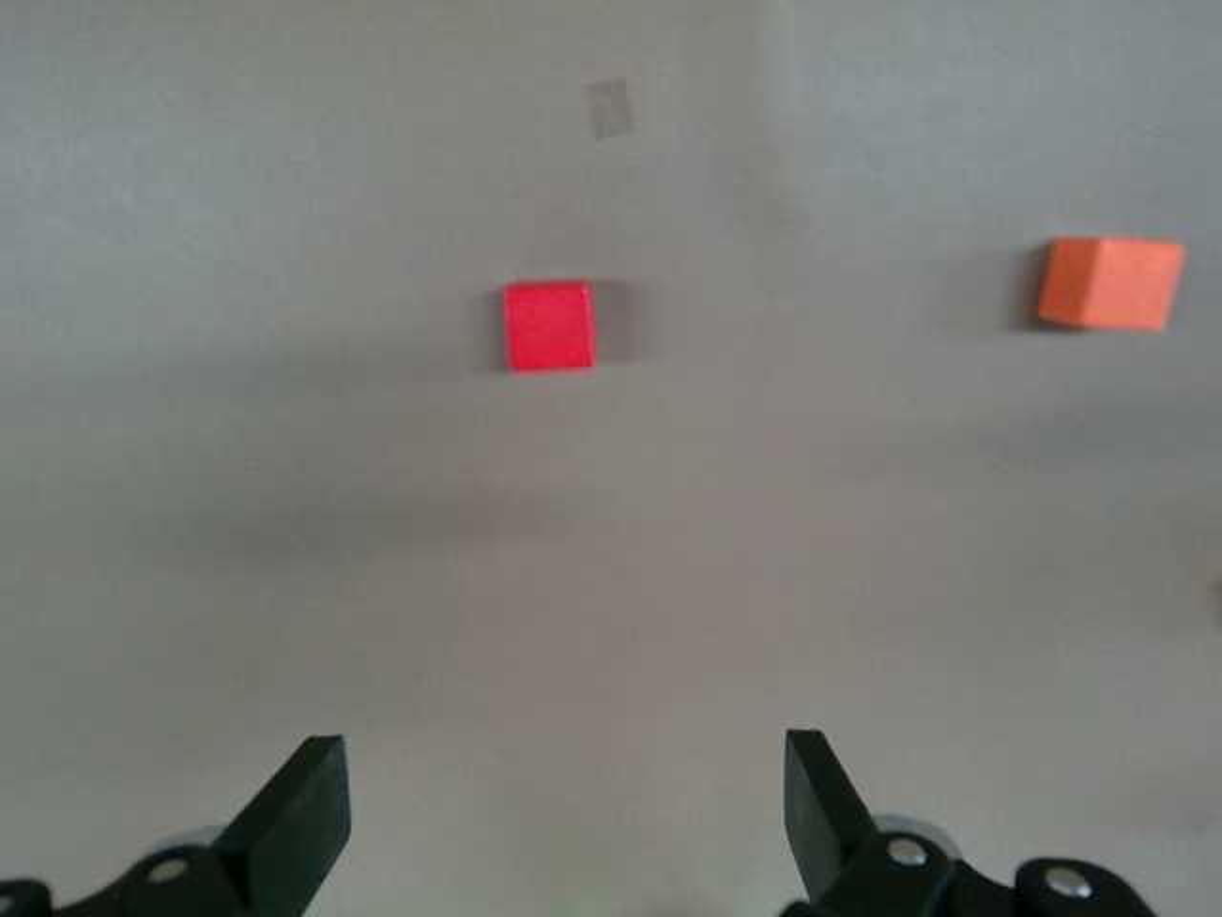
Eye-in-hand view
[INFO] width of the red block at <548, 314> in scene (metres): 0.05
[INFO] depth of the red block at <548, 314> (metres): 0.42
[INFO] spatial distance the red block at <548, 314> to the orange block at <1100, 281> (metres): 0.32
